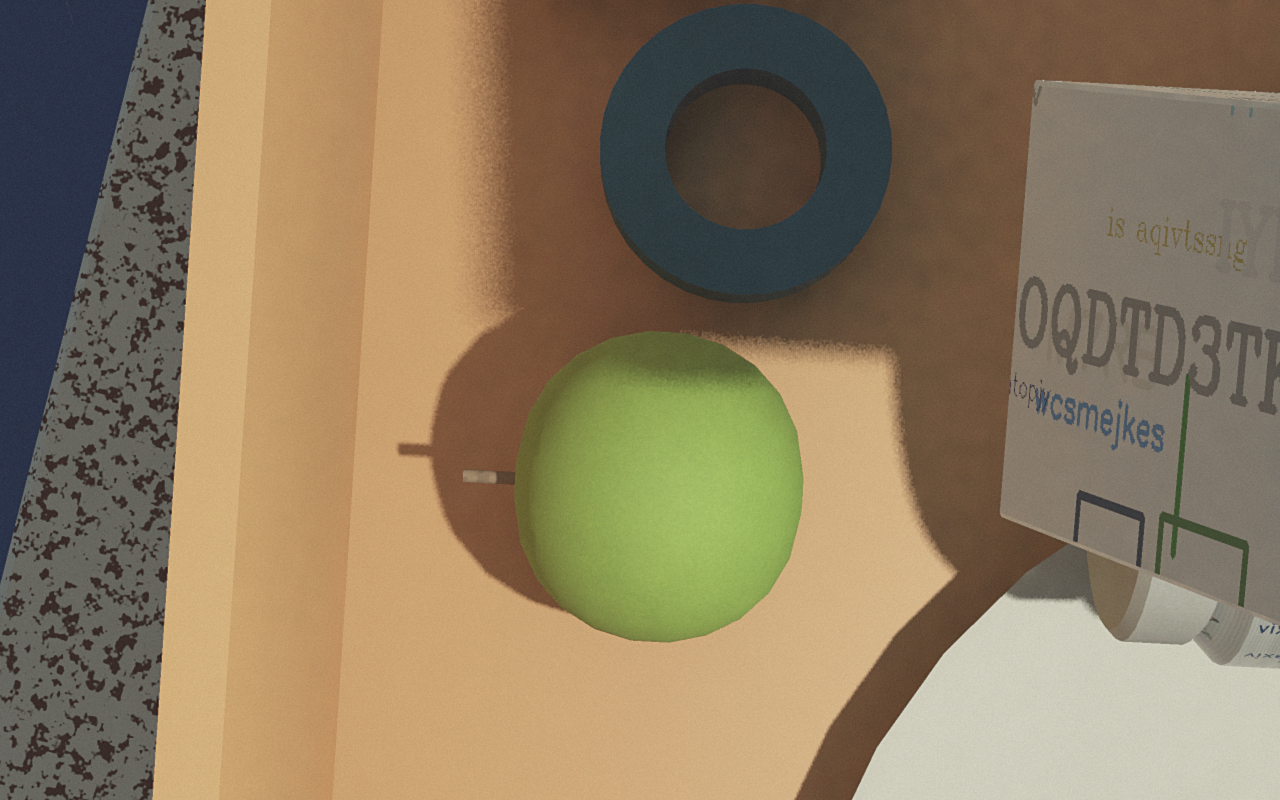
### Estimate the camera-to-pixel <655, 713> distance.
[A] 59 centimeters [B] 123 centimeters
[A] 59 centimeters

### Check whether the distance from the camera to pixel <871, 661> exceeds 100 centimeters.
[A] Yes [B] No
[B] No

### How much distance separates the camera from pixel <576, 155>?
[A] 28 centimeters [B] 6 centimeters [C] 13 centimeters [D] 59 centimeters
[D] 59 centimeters

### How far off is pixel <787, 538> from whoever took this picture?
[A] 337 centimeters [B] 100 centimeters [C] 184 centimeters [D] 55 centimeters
[D] 55 centimeters

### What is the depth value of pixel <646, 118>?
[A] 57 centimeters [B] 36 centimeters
[A] 57 centimeters

